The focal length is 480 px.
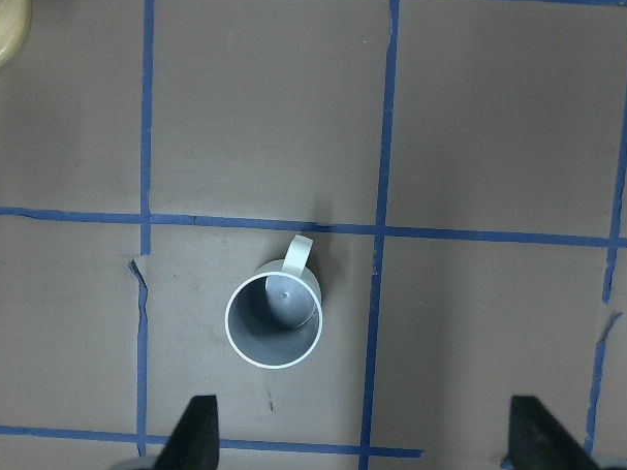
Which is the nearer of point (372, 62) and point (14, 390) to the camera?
point (372, 62)

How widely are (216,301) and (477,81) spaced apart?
346 millimetres

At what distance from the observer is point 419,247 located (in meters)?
0.491

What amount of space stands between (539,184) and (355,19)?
0.811ft

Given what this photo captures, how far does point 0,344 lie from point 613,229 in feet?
2.129

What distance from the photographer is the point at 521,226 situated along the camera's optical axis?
1.595ft

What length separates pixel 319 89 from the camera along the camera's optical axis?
0.476 m

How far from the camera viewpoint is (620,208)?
0.482m

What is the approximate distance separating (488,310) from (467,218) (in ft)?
0.325

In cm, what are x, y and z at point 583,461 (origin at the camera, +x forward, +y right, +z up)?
(11.0, 6.3, -5.3)

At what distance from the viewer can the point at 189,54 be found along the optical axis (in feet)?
1.559

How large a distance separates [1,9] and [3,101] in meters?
0.086

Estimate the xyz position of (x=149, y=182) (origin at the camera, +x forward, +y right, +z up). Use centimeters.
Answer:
(48.9, -16.6, 5.3)

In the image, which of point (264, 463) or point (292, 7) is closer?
point (292, 7)

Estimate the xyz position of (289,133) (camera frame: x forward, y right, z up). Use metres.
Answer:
(0.481, -0.024, 0.102)

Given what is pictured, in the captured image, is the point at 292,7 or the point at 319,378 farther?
the point at 319,378

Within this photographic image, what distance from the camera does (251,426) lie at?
0.515 meters

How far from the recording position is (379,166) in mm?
483

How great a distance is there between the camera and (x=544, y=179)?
0.481 m

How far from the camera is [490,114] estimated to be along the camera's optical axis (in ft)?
1.560
